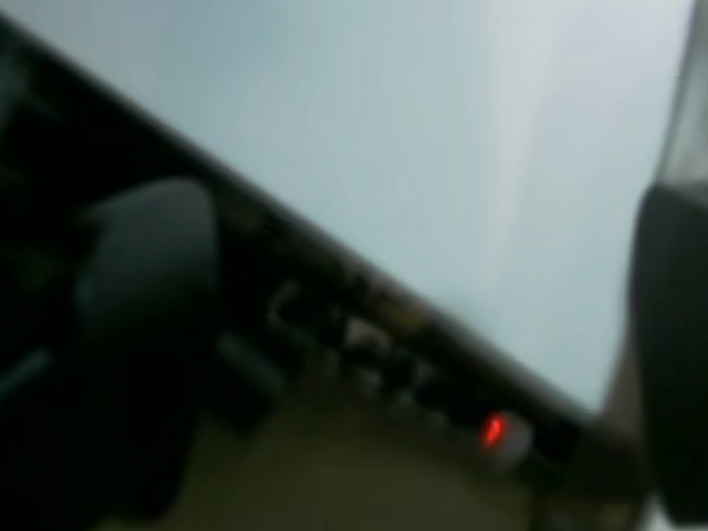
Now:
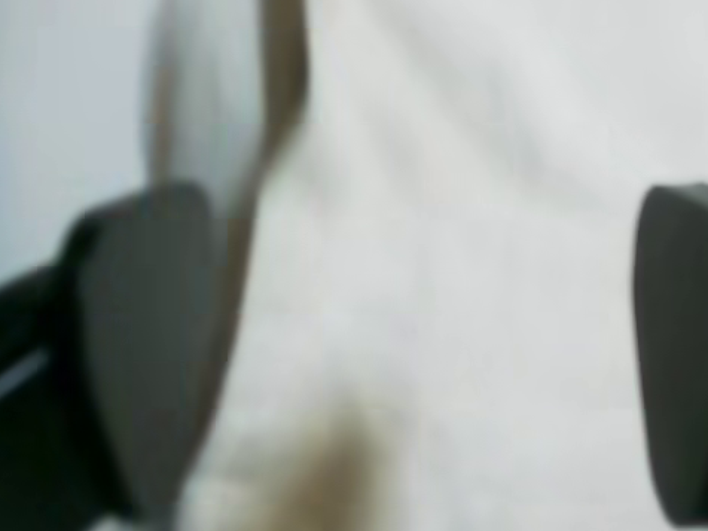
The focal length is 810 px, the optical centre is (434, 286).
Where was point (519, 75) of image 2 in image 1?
out of view
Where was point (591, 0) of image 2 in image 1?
out of view
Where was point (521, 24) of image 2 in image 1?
out of view
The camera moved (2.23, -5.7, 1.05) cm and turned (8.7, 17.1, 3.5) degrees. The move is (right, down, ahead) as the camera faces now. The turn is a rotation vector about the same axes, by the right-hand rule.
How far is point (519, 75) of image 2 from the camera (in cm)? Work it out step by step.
Match in image 1: out of view, so can't triangulate
Estimated depth ≈ 18.1 cm
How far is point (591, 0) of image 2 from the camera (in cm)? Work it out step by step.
Match in image 1: out of view, so can't triangulate
Estimated depth ≈ 18.7 cm
